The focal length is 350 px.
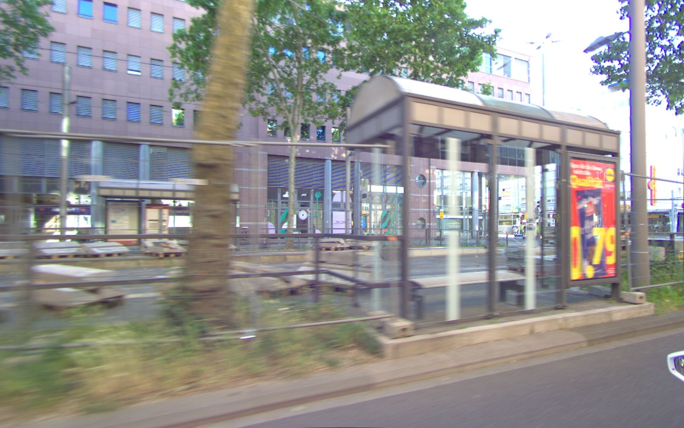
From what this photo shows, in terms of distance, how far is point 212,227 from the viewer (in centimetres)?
341

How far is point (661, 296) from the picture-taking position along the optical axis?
5.96 m

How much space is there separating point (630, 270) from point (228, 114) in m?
7.28

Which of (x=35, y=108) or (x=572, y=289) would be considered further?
(x=35, y=108)

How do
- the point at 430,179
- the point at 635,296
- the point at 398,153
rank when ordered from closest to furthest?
the point at 398,153 → the point at 635,296 → the point at 430,179

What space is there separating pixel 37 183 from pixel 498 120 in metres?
28.0

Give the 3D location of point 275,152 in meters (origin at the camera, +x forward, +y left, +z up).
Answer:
(28.42, 5.58, 4.95)

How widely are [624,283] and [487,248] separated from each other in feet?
9.36

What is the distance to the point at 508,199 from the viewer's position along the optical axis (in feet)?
234

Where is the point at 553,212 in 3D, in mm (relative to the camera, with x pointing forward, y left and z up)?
(4988, -2973, 54)

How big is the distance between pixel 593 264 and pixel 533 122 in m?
2.30

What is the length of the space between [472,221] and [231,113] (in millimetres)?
36152

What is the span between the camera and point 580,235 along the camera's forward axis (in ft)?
16.8

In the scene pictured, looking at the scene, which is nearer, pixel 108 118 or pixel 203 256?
pixel 203 256

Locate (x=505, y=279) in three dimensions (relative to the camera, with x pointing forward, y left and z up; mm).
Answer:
(5318, -2435, -913)

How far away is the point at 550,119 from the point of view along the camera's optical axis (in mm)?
4835

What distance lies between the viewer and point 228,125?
368cm

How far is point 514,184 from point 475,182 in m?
37.4

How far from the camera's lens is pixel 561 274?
16.0 ft

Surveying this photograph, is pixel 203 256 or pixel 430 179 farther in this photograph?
pixel 430 179

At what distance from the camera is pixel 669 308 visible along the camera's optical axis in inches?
215

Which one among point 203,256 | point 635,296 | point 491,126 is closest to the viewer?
point 203,256

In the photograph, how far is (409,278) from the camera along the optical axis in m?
7.03
